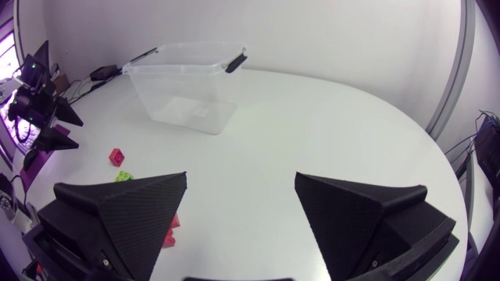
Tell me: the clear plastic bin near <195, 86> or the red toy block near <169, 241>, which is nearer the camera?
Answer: The red toy block
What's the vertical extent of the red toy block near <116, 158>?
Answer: About 3.1 cm
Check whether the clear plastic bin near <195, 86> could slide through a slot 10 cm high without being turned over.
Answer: No
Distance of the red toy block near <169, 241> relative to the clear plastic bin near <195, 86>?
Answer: About 28.0 cm
